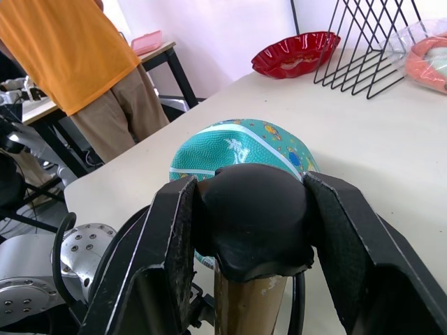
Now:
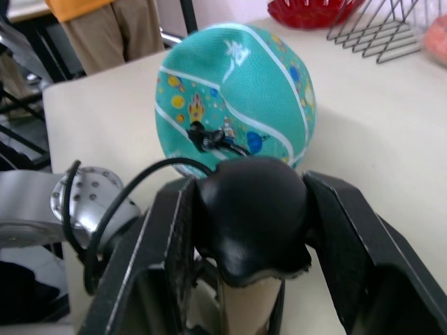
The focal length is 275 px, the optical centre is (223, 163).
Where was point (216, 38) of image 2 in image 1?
[217, 137]
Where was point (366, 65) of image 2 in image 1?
[356, 102]
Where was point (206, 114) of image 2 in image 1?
hidden
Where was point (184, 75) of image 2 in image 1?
[193, 171]
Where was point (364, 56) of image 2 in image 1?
[353, 93]
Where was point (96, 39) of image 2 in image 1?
[102, 122]
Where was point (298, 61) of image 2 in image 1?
[295, 142]
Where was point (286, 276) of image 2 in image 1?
on the gripper
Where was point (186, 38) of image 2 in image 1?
[189, 139]
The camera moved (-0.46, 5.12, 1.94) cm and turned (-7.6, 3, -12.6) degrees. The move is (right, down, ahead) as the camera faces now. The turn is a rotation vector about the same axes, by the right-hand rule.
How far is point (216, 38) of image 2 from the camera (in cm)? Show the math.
Match in image 1: (217, 137)
Lens distortion: small
Corrected for the turn = (217, 137) rotated by (7.6, -3, 12.6) degrees = (212, 97)
Disparity in y = 97 - 38 = 59 px
Pixels from centre = 97 - 163 = -66 px
Depth = (focal length × move down - pixels from centre × move ahead) / disparity = (275 × 5.12 - (-66) × 1.94) / 59 = (1408 - (-128.04)) / 59 = 1536.04 / 59 = 26.0 cm
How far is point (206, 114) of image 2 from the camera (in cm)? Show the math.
Match in image 1: hidden, so can't triangulate
Estimated depth ≈ 28.2 cm
